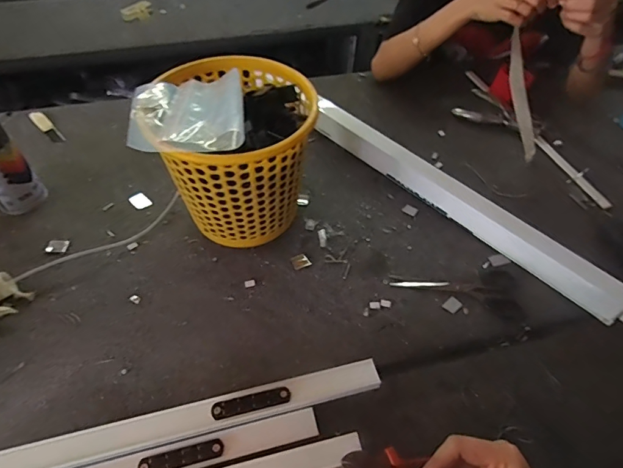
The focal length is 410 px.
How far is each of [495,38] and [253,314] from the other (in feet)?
2.394

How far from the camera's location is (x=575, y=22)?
566mm

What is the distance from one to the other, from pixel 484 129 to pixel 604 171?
203 mm

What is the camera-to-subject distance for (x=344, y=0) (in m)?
1.317

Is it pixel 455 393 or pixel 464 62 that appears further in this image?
pixel 464 62

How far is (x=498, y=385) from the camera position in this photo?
1.556 feet

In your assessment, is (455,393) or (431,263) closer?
(455,393)

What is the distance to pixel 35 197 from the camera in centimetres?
60.1

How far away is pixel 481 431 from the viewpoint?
448 mm

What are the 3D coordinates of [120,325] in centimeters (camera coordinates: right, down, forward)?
(-23.5, 11.2, 50.2)

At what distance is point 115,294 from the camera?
0.525m

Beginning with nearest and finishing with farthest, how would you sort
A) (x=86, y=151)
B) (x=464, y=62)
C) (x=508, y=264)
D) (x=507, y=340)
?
(x=507, y=340) < (x=508, y=264) < (x=86, y=151) < (x=464, y=62)

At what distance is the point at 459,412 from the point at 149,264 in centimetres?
43.0

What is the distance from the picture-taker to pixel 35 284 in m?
0.526

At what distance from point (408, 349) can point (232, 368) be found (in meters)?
0.210

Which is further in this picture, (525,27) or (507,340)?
(525,27)

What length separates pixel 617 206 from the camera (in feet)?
2.092

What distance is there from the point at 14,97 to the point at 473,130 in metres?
1.488

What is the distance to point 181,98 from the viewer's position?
0.481 meters

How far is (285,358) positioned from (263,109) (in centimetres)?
29.6

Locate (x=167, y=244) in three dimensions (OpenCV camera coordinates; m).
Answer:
(-0.204, 0.014, 0.580)

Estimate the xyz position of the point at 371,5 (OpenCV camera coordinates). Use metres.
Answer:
(0.193, -0.737, 1.317)

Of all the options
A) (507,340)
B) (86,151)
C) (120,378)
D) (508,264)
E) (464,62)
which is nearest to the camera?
(120,378)
